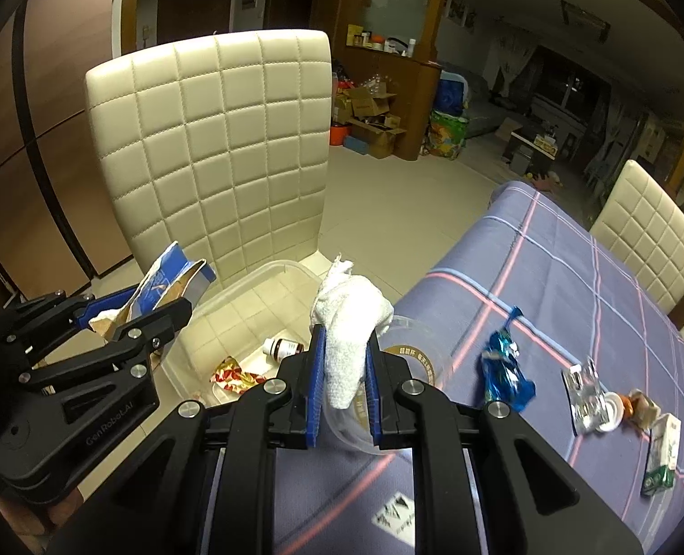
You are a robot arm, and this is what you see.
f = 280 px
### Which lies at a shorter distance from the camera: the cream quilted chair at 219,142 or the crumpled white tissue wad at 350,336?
crumpled white tissue wad

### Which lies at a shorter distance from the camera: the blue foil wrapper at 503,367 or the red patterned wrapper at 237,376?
blue foil wrapper

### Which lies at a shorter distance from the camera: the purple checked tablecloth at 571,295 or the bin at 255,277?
purple checked tablecloth

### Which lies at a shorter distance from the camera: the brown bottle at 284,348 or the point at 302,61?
point at 302,61

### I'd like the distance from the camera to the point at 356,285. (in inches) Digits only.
5

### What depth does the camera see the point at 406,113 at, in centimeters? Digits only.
190

